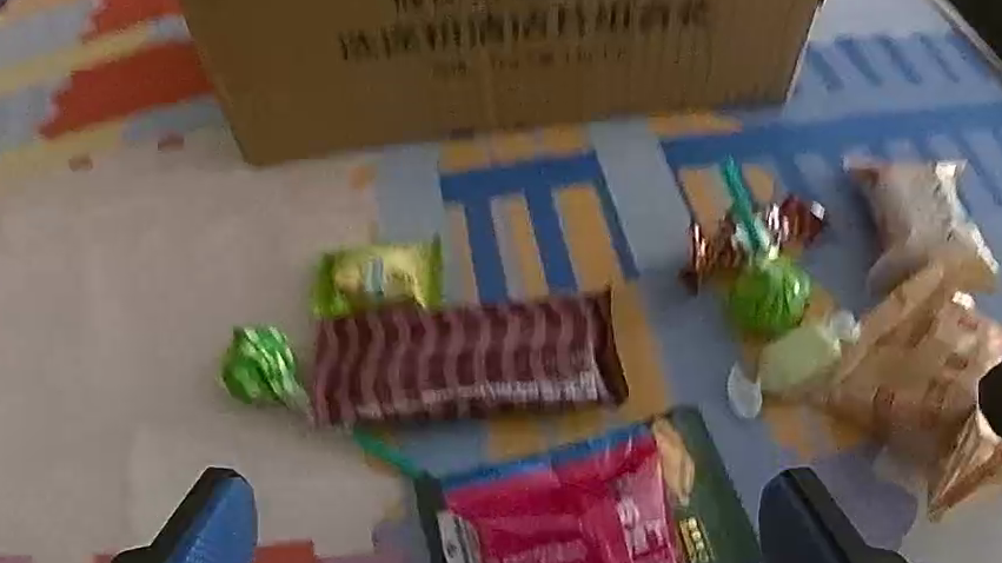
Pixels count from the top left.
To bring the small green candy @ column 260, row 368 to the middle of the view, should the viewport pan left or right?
left
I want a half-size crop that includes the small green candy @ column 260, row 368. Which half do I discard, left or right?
right
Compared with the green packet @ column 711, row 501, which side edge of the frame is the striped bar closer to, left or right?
left
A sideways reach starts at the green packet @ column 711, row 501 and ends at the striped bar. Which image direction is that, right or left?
left
